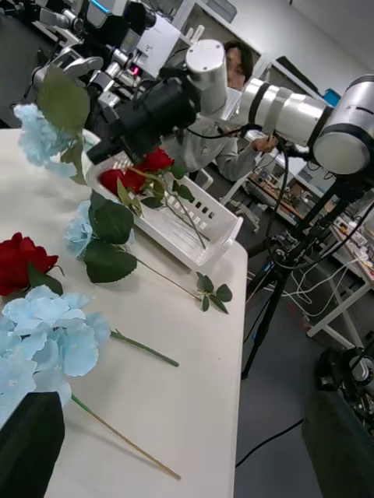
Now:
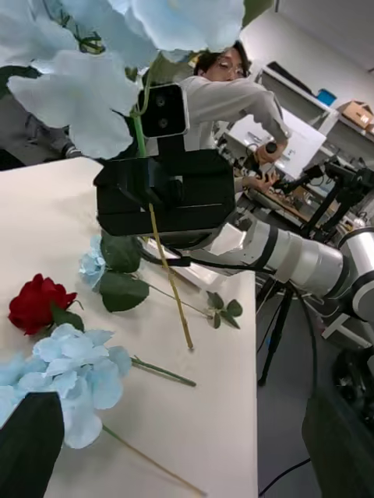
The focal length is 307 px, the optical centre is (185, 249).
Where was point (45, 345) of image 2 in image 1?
[17, 306]
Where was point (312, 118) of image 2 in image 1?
hidden
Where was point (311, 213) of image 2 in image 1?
[306, 211]
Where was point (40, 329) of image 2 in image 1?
[15, 291]
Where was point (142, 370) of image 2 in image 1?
[122, 345]
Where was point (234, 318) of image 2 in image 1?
[224, 303]
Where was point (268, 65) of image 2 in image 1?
[277, 60]
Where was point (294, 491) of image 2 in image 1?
[268, 482]
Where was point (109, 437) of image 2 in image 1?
[79, 410]
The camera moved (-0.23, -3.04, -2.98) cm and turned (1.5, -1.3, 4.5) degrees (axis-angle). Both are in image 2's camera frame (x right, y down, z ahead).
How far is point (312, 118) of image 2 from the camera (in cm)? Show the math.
In image 1: hidden, so can't triangulate
Depth by eye ≈ 530.3 cm
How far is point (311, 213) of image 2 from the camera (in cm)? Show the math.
In image 1: (306, 211)
Lens distortion: small
Without the rotation = (306, 211) rotated by (-1.5, 1.3, -4.5) degrees = (311, 209)
Shift in y = 209 - 213 = -4 px, too small to triangulate
Depth by eye ≈ 298.1 cm
